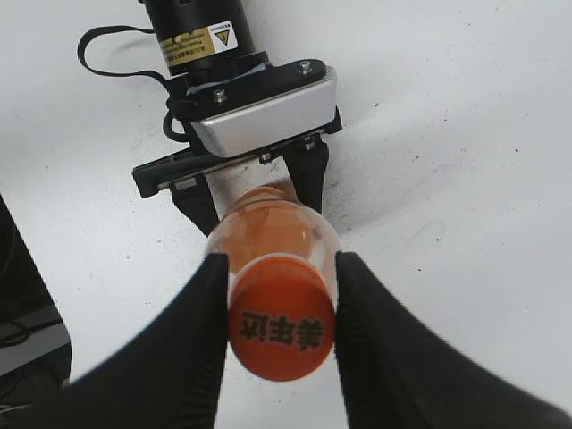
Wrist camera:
| closer to viewer pixel (431, 101) vs the orange cap at (281, 327) | The orange cap at (281, 327) |
| point-to-point distance pixel (431, 101)–the orange cap at (281, 327) | 28.5 cm |
| depth of pixel (537, 239) | 35.1 cm |
| pixel (197, 275) depth (from camera) | 10.4 cm |
| farthest of pixel (316, 137) and pixel (444, 62) | Pixel (444, 62) |
| dist pixel (197, 275) to pixel (329, 389) | 29.2 cm |
| pixel (444, 62)–pixel (27, 180) distance | 33.7 cm |
